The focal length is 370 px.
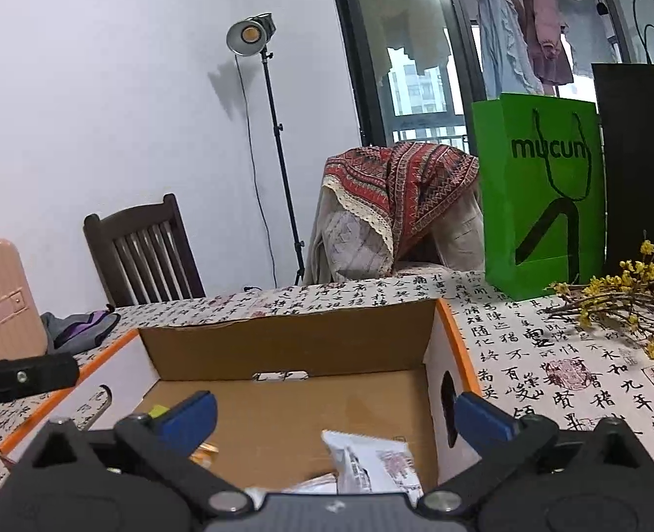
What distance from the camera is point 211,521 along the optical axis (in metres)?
0.046

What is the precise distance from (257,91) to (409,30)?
0.928 meters

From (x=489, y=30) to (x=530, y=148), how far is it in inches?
92.87

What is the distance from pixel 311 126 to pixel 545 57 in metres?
2.123

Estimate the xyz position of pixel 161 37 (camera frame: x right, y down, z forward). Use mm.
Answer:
(-655, -933, 1143)

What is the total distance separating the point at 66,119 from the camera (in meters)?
0.742

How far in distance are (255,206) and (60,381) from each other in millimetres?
1828

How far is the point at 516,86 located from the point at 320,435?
253.0 cm

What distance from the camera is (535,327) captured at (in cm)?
36.1

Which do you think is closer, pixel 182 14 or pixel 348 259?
pixel 348 259

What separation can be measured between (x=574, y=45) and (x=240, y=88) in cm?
242.0

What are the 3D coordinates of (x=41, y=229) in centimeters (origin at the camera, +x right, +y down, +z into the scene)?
(-67.6, -11.0, 67.1)

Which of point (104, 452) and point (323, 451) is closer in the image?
point (104, 452)

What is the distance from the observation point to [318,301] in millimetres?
562

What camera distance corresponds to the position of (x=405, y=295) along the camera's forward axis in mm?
527

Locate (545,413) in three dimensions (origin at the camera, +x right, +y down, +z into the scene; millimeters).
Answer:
(170, 110, 229)

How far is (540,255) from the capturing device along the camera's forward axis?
1.393ft

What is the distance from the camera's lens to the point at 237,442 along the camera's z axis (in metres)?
0.269

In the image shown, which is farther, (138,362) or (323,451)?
(138,362)

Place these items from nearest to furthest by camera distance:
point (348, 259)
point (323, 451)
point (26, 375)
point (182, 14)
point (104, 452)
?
point (104, 452), point (26, 375), point (323, 451), point (348, 259), point (182, 14)

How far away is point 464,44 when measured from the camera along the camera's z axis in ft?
5.221

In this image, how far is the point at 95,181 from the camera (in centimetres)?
86.3

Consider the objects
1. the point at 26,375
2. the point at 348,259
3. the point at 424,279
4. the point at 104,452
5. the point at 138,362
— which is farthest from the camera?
the point at 348,259
